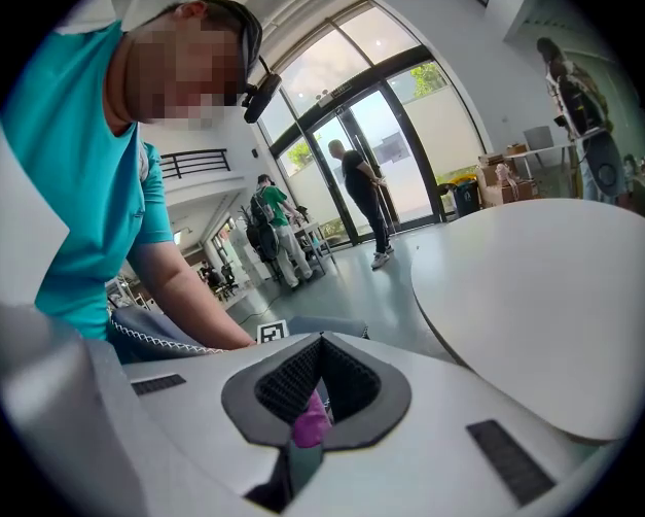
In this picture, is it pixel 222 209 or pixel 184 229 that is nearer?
pixel 184 229

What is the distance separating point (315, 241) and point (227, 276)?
195.89 inches

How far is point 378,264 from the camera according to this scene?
1792mm

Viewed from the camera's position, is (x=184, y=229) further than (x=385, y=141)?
Yes

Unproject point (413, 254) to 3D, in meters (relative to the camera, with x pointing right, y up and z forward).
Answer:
(1.051, 0.041, 1.665)

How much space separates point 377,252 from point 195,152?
15.544 ft

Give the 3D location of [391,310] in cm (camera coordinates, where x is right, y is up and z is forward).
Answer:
(50.6, -38.2, 106.2)

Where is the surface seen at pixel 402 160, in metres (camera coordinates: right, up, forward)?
(1.254, 1.531, 2.039)

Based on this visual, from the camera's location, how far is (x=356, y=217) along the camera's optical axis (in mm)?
2896

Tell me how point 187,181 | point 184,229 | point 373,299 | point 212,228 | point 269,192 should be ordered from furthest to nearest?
point 212,228
point 184,229
point 187,181
point 269,192
point 373,299

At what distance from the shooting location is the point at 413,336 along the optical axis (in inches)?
30.50

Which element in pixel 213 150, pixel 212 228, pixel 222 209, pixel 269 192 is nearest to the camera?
pixel 269 192

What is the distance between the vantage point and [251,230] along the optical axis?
116.78 inches

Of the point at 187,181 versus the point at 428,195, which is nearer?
the point at 428,195

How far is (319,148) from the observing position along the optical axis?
259.3 cm

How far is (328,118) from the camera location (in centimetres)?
222.3

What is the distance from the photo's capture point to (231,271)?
585.7 cm

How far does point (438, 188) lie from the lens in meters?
1.813

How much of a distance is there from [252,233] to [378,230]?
2.381 metres

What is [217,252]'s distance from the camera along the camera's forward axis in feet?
18.476

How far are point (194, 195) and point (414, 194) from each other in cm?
420.5

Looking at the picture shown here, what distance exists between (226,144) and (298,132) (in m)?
2.337

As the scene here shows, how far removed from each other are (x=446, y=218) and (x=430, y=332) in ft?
6.962
